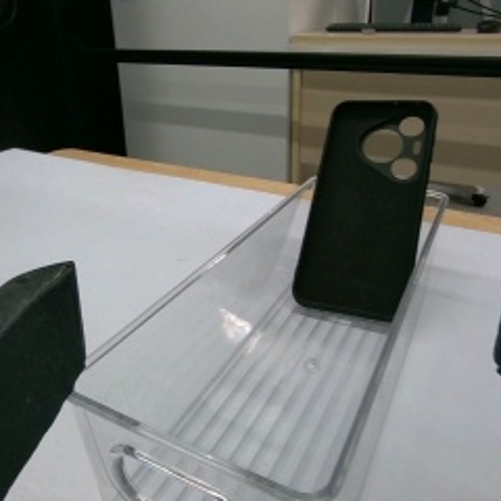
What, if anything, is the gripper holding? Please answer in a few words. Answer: Nothing.
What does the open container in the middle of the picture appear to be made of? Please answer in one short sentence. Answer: It appears to be made of clear plastic.
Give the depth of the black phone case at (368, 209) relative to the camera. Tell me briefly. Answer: Seen from the camera, the black phone case at (368, 209) lies at a depth of 0.324m.
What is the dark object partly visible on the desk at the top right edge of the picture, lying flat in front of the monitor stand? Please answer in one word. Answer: Keyboard.
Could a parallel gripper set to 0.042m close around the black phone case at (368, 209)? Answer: No.
